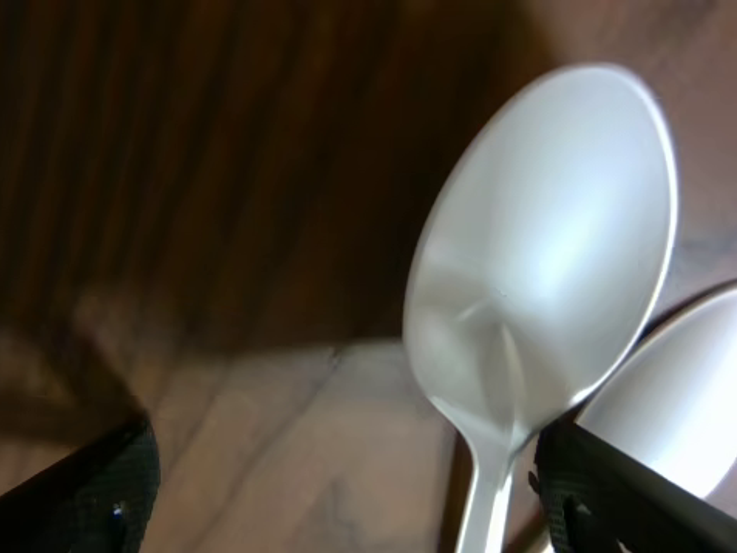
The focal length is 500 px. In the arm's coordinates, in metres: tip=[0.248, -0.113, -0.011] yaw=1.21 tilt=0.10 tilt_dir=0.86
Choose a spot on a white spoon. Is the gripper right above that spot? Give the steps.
White spoon: pixel (543, 257)
Where the gripper would land: (333, 436)
Gap right in the picture ≈ 0.034 m
Gap up in the picture ≈ 0.041 m
Picture right, in the arm's axes = (cos(yaw), sin(yaw)) = (cos(1.21), sin(1.21)) = (0.353, 0.936)
Picture up, in the arm's axes = (-sin(yaw), cos(yaw)) = (-0.936, 0.353)
Move = gap right × picture right + gap up × picture up = 0.034 × (0.353, 0.936) + 0.041 × (-0.936, 0.353) = (-0.026, 0.046) m
Target = tip + move = (0.248, -0.113) + (-0.026, 0.046) = (0.222, -0.067) m
Length of the move = √((-0.026)² + 0.046²) = 0.053 m
Lined up (within 0.02 m)? 0.053 ≥ 0.02, so no
